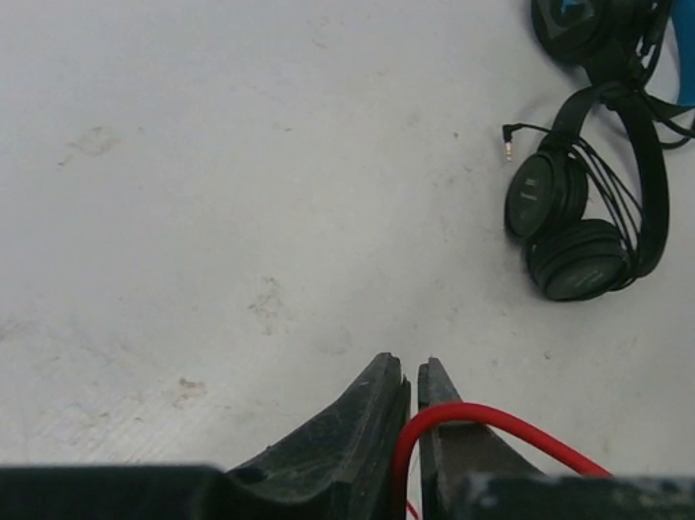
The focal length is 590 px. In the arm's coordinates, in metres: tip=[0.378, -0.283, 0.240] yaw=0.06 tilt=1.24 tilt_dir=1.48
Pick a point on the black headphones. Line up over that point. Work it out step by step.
Black headphones: pixel (590, 255)
Going straight down, the gripper lands at: (272, 440)
Offset right in the image ≈ 0.191 m
Offset up in the image ≈ 0.126 m
Image right, in the arm's axes = (cos(yaw), sin(yaw)) = (cos(0.06), sin(0.06)) = (0.998, 0.060)
Image up, in the arm's axes = (-sin(yaw), cos(yaw)) = (-0.060, 0.998)
Move = offset right × image right + offset up × image up = 0.191 × (0.998, 0.060) + 0.126 × (-0.060, 0.998) = (0.183, 0.137) m
Target = tip + move = (0.378, -0.283) + (0.183, 0.137) = (0.561, -0.146) m
Length of the move = √(0.183² + 0.137²) = 0.229 m
Lined up to begin with (within 0.02 m)? 0.229 ≥ 0.02, so no
